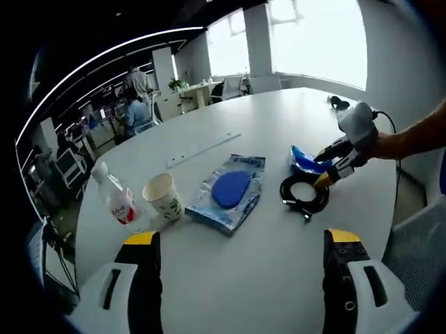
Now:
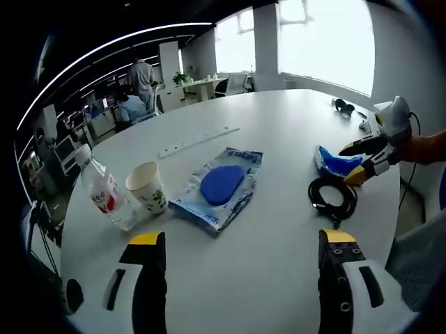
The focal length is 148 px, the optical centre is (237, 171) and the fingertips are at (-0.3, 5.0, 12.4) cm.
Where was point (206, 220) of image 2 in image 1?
[220, 223]
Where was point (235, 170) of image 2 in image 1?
[242, 175]
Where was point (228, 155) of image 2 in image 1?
[234, 161]
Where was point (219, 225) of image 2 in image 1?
[233, 226]
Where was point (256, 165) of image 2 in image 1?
[260, 170]
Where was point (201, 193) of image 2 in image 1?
[213, 199]
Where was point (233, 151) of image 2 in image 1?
[238, 157]
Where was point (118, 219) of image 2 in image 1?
[137, 229]
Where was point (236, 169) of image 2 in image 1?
[242, 174]
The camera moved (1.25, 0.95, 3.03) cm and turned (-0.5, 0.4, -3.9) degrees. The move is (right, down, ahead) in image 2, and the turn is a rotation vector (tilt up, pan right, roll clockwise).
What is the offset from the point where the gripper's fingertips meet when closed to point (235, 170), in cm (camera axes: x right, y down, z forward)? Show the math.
In image 1: (242, 175)
Lens distortion: small
Without the rotation = (242, 175) rotated by (0.5, -0.4, 3.9) degrees = (241, 174)
Parallax in x = 241 - 235 = 6 px, too small to triangulate
Depth ≈ 31.7 cm
Right of the camera = (x - centre x) · depth / focal length = (235 - 237) · 31.7 / 148 = -0.4 cm
Down from the camera = (y - centre y) · depth / focal length = (170 - 171) · 31.7 / 148 = -0.2 cm
From the fingertips = (right, down, depth) - fingertips = (-0.4, -0.2, 31.7) - (-0.3, 5.0, 12.4) = (-0.1, -5.2, 19.3) cm
Between the fingers? no
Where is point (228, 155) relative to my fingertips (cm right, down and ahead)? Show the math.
In image 1: (234, 161)
Lens distortion: small
Without the rotation = (234, 161) rotated by (0.5, -0.4, 3.9) degrees = (234, 159)
Parallax in x = 234 - 228 = 6 px, too small to triangulate
Depth ≈ 36.0 cm
Right of the camera = (x - centre x) · depth / focal length = (228 - 237) · 36.0 / 148 = -2.2 cm
Down from the camera = (y - centre y) · depth / focal length = (155 - 171) · 36.0 / 148 = -3.9 cm
From the fingertips = (right, down, depth) - fingertips = (-2.2, -3.9, 36.0) - (-0.3, 5.0, 12.4) = (-1.9, -8.9, 23.6) cm
Between the fingers? no
